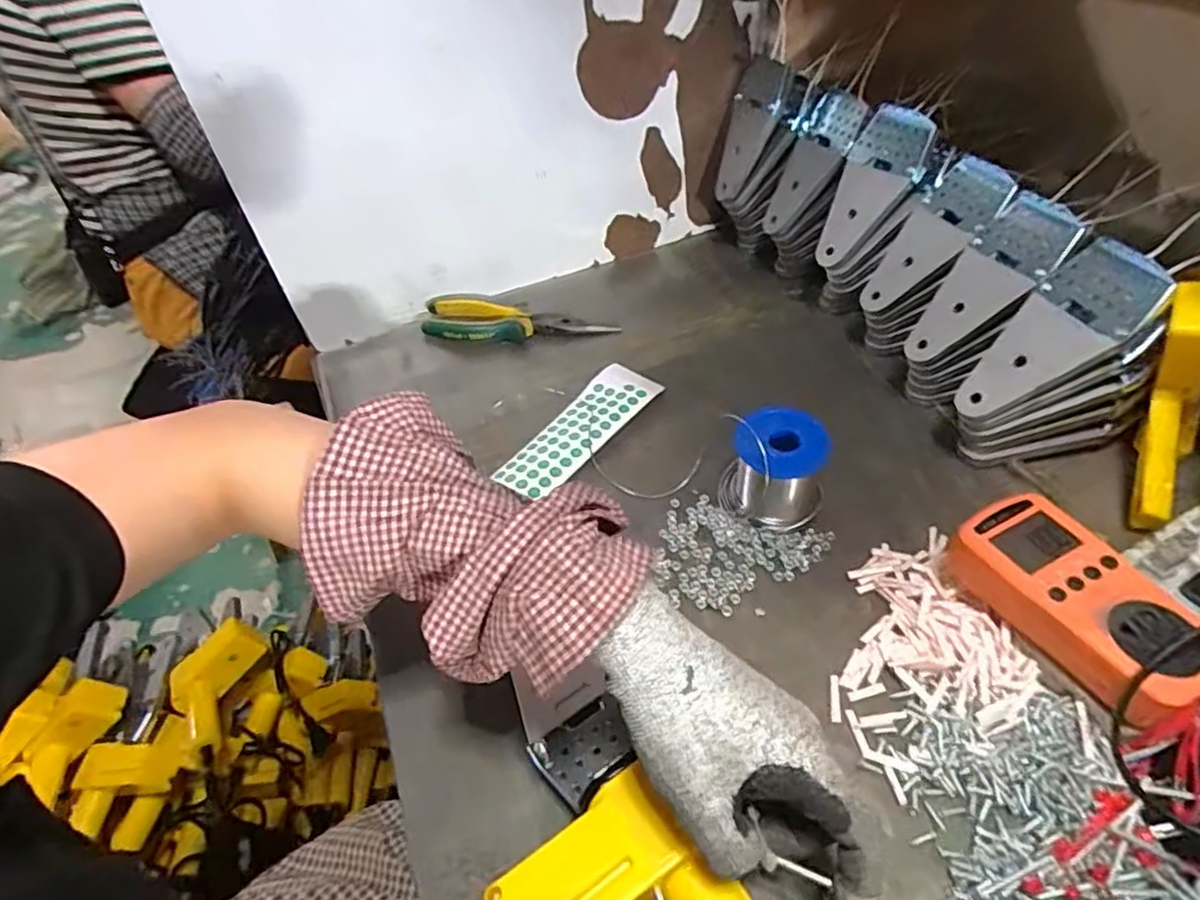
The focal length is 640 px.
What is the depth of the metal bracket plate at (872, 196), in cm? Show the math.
Endpoints: (920, 112), (819, 265)
True size ~ 16.7 cm
Size in pixels = sqrt((920 - 819)**2 + (265 - 112)**2) = 183 px
Distance from the camera = focal length * true size / size in pixels = 640 * 16.7 / 183 = 58.4 cm
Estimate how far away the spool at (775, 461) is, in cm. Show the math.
Endpoints: (776, 405), (776, 531)
True size ~ 9.2 cm
Size in pixels = 531 - 405 = 126 px
Distance from the camera = focal length * true size / size in pixels = 640 * 9.2 / 126 = 46.7 cm
